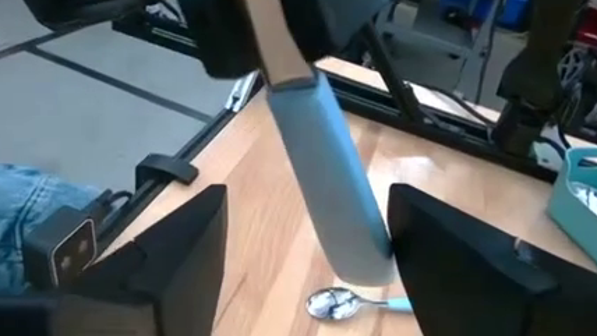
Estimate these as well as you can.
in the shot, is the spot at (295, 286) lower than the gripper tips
Yes

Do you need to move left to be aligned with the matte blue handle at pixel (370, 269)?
No

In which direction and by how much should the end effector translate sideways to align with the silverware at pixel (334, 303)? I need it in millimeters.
46 millimeters to the right

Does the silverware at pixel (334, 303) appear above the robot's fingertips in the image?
No

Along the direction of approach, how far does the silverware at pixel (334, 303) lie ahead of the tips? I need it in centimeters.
About 19.7 centimeters

